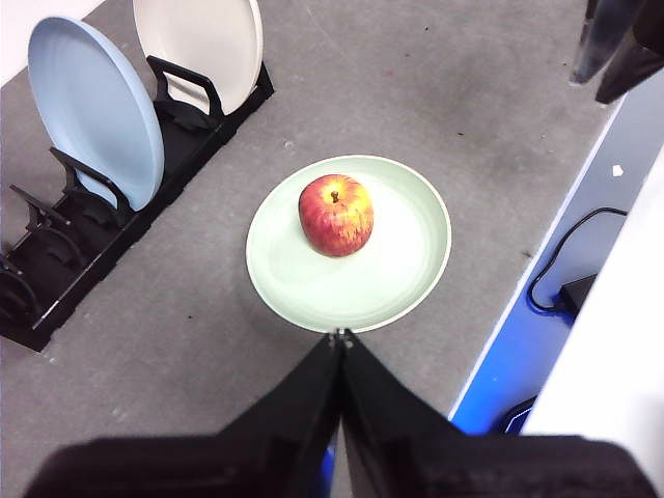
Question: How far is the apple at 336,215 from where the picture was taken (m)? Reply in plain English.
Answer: Its depth is about 0.426 metres.

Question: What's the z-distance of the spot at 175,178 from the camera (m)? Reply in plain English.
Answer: It's roughly 0.538 metres from the lens.

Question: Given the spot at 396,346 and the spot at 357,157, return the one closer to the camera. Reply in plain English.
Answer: The spot at 396,346, by the look of it.

